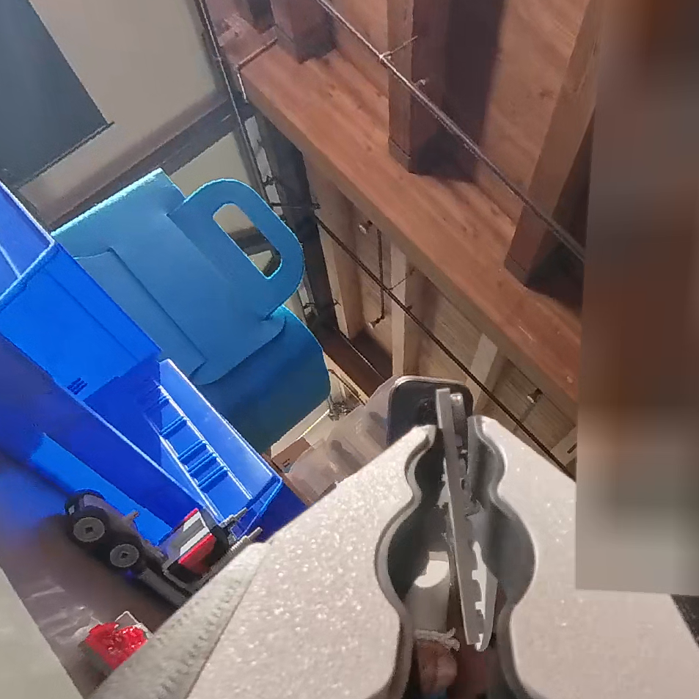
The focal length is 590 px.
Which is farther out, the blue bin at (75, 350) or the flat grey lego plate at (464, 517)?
The blue bin.
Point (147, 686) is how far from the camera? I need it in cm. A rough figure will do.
7cm.
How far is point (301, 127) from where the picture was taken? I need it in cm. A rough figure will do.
508cm.
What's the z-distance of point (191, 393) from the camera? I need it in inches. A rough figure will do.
24in.
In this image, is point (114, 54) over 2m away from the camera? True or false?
True.
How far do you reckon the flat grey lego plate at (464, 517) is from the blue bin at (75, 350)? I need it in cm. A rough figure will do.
58cm.
